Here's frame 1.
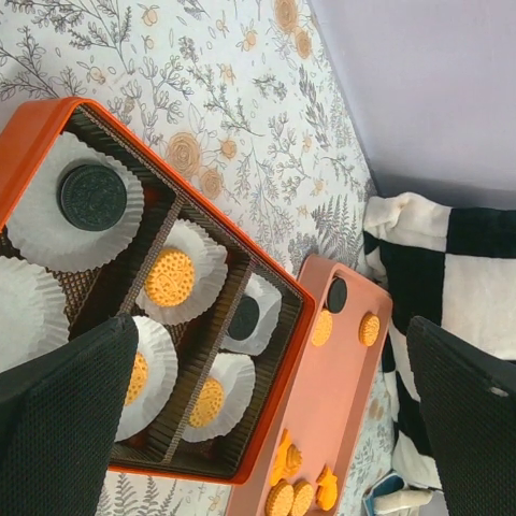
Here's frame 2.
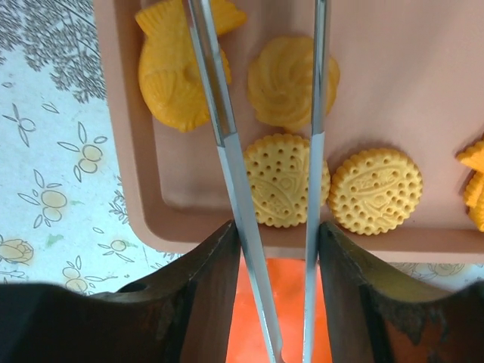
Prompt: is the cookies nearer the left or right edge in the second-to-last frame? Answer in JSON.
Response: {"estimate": "left"}

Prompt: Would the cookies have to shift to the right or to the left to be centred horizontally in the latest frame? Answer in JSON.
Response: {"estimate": "left"}

